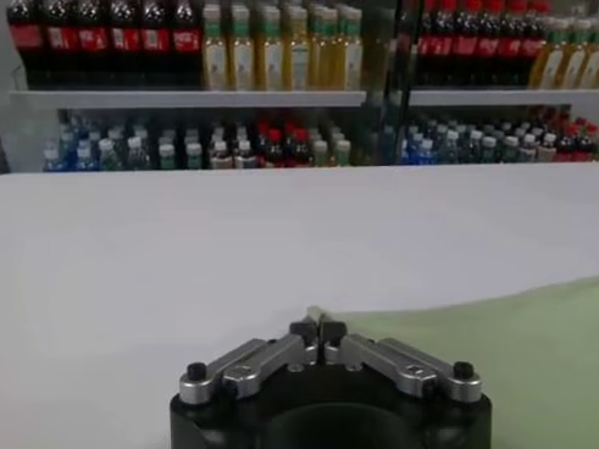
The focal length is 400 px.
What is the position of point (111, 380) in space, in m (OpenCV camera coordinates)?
(-0.094, 0.078, 0.197)

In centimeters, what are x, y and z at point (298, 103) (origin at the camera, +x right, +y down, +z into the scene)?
(-0.4, -32.8, 109.5)

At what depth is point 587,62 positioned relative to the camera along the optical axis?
123.8cm

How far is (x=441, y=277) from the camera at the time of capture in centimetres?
28.4

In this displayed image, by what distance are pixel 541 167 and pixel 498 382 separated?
349 mm

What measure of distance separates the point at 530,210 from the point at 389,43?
75.4 cm

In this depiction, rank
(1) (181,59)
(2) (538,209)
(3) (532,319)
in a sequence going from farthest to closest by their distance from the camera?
(1) (181,59) → (2) (538,209) → (3) (532,319)

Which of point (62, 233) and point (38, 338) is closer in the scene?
point (38, 338)

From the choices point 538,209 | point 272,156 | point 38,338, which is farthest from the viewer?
point 272,156

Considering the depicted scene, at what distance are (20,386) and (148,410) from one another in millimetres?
66

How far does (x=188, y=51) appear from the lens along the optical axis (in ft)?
3.307

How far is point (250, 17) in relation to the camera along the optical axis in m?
1.037

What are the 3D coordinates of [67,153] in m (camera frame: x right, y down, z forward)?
(-0.640, -0.196, 1.095)

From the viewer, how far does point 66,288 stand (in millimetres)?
252

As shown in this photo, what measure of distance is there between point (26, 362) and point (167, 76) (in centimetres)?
96.6

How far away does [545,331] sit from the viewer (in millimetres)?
246

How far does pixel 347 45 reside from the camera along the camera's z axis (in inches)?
42.40

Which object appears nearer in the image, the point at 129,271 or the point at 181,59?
the point at 129,271

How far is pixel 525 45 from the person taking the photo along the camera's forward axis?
1.177 m

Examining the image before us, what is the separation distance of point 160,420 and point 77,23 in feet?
3.409

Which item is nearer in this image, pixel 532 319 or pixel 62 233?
pixel 532 319

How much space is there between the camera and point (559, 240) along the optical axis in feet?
1.101

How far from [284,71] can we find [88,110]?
63.4 cm
